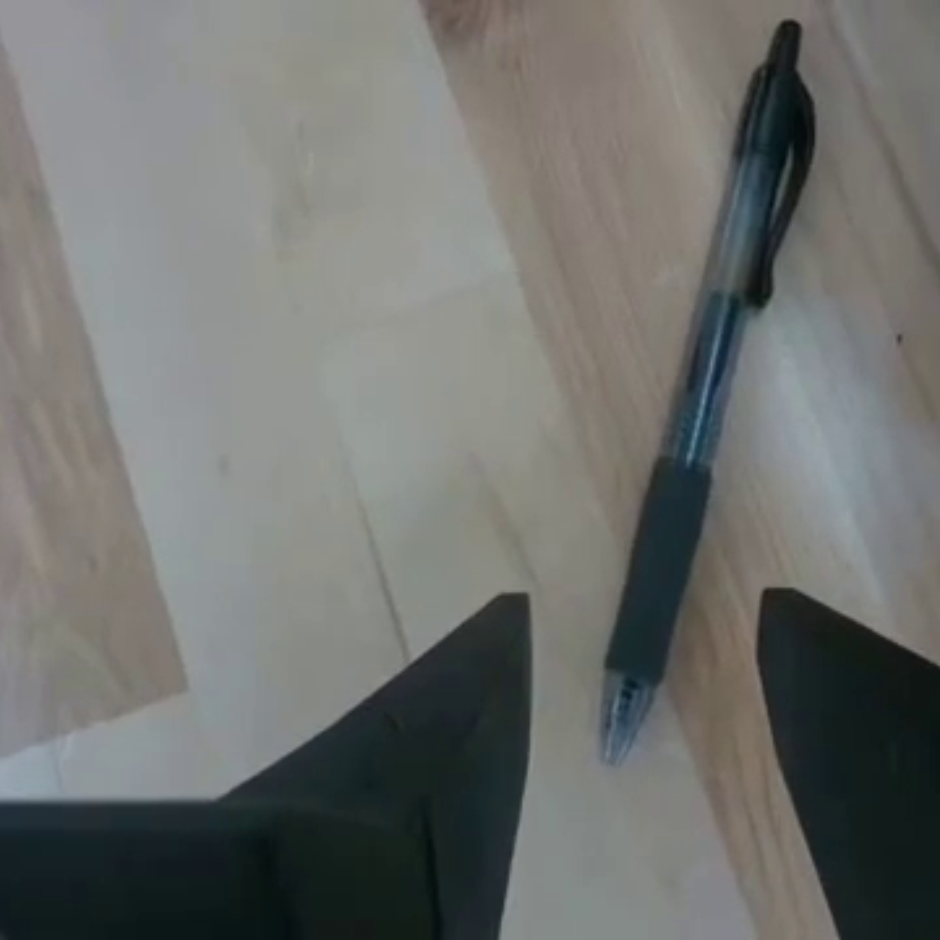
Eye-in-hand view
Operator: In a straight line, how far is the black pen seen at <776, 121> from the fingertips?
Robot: 106 mm
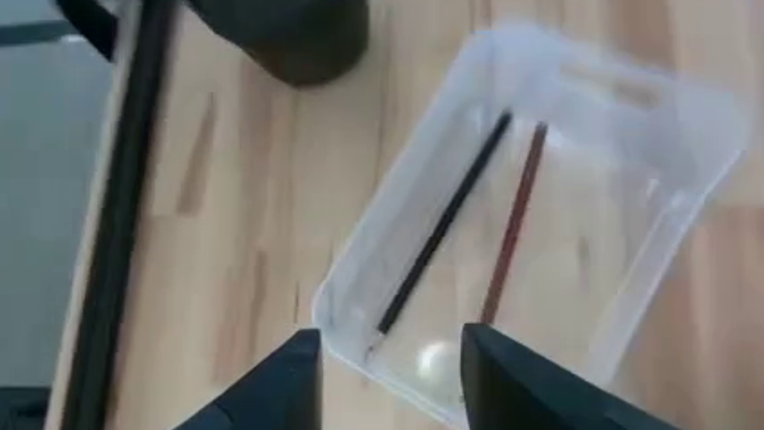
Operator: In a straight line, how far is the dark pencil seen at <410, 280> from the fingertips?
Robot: 251 mm
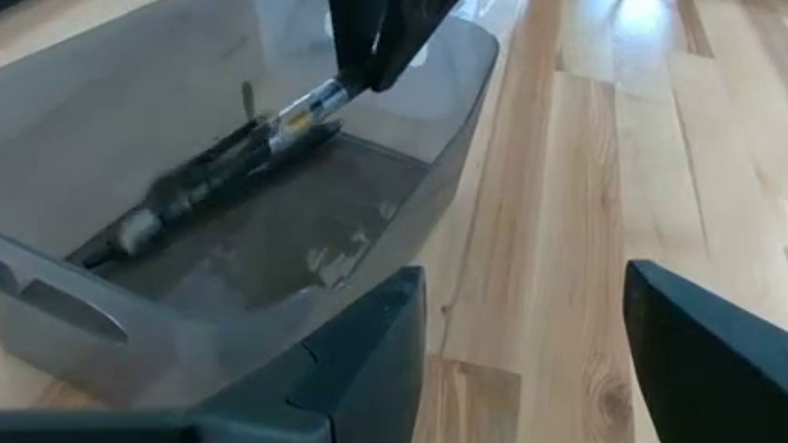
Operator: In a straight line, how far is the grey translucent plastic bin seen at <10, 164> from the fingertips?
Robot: 202 mm
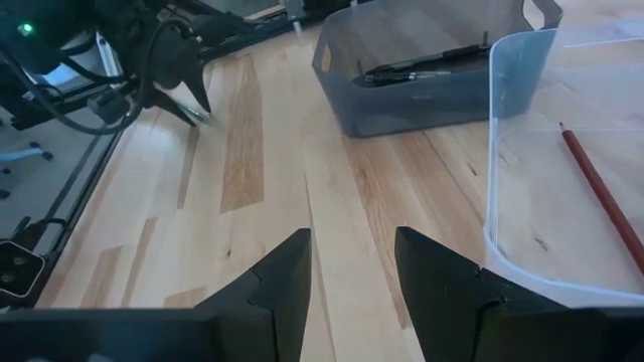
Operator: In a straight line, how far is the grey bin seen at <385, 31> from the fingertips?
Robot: 360 mm
